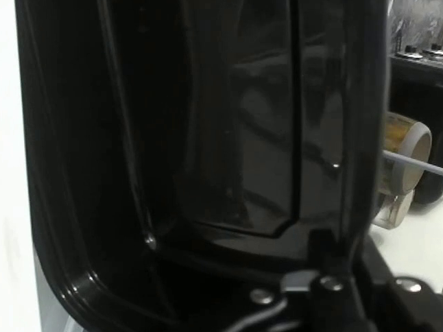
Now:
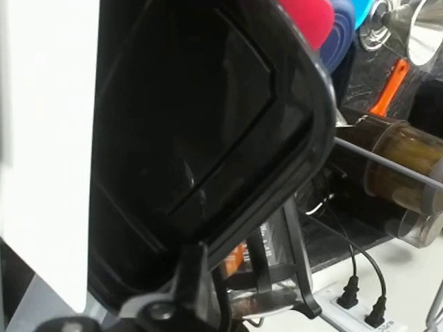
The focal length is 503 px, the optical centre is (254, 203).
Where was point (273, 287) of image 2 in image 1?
hidden
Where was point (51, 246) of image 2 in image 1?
out of view
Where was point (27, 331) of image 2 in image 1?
out of view
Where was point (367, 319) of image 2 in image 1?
hidden
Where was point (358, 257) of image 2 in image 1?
hidden
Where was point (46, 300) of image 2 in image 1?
out of view
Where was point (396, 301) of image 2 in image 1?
hidden
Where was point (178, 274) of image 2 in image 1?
on the gripper
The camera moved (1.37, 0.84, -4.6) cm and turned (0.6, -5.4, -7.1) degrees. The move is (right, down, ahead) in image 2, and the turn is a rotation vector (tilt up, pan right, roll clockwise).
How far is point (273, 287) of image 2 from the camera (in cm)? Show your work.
Match in image 1: hidden, so can't triangulate
Estimated depth ≈ 46.8 cm
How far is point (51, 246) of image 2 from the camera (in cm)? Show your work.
Match in image 1: out of view, so can't triangulate
Estimated depth ≈ 26.0 cm
